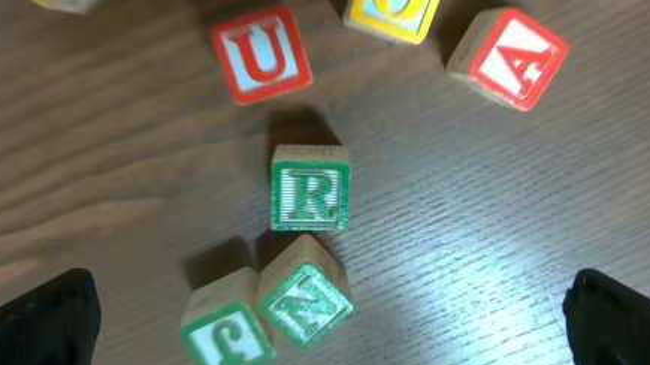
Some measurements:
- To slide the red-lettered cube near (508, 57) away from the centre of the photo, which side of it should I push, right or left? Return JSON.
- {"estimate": "left"}
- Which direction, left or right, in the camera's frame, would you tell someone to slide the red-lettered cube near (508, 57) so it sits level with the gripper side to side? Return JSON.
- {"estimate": "left"}
